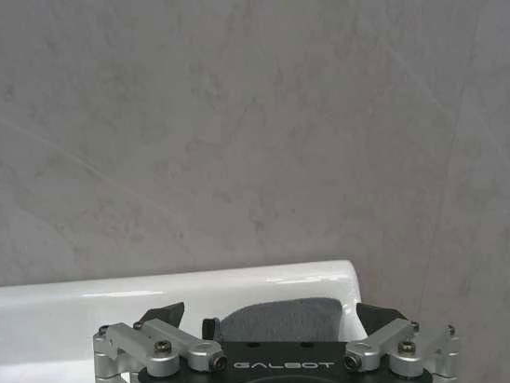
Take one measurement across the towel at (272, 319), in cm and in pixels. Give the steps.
Actual span ≈ 9.4 cm
Edge pixels: (223, 319), (342, 319)
Span in pixels = 342 − 223 = 119 px
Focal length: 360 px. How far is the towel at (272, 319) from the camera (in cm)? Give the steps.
Depth = focal length × actual span / span in pixels = 360 × 9.4 / 119 = 28.4 cm
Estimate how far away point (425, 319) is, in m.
0.371
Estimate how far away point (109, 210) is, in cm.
29.2
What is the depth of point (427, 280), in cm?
34.8
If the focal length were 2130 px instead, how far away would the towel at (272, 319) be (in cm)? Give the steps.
Depth = focal length × actual span / span in pixels = 2130 × 9.4 / 119 = 168.3 cm
